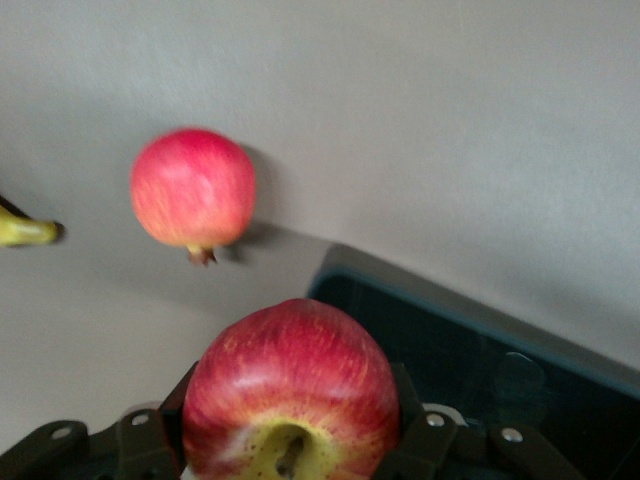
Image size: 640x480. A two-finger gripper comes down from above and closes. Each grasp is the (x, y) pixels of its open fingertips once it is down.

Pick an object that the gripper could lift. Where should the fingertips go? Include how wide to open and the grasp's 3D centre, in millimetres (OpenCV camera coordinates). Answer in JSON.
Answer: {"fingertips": [[147, 140], [241, 247]], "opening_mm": 90, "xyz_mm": [-83, -32, 251]}

